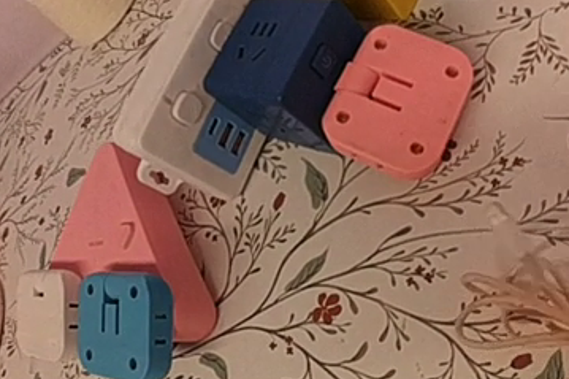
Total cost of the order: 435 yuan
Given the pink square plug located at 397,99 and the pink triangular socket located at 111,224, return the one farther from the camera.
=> the pink triangular socket
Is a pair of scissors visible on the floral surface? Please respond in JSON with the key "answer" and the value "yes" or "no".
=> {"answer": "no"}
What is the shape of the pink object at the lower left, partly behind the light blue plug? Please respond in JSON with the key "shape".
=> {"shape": "triangle"}
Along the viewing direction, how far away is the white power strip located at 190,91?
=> 10.2 inches
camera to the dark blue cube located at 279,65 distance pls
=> 9.3 inches
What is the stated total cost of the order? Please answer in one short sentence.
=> The total cost of the order is 435 yuan.
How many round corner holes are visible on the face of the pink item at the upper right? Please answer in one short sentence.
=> There are four round corner holes visible on its face.
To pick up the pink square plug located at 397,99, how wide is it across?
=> 2.3 inches
